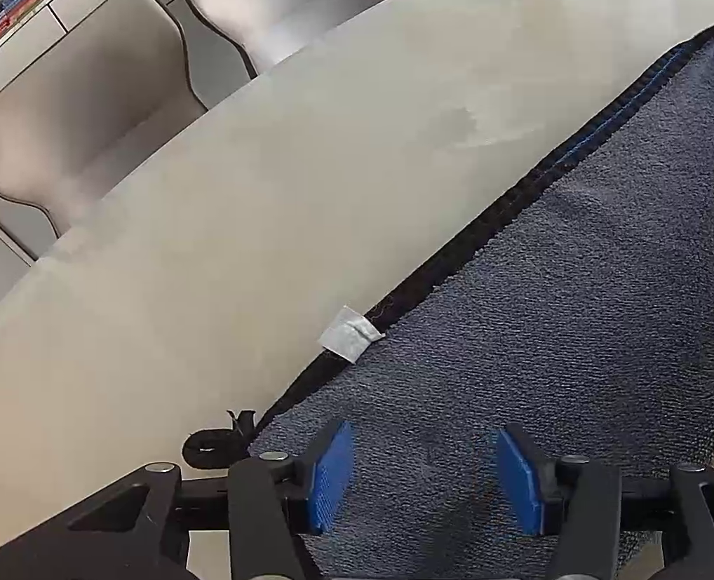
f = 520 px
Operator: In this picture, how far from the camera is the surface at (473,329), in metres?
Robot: 0.191 metres
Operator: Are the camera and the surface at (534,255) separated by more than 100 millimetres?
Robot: yep
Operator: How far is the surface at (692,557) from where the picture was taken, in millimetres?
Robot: 55 millimetres
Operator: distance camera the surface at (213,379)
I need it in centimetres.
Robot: 24.7 centimetres
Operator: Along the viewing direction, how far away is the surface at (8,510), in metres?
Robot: 0.263 metres
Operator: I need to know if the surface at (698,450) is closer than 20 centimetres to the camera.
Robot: yep
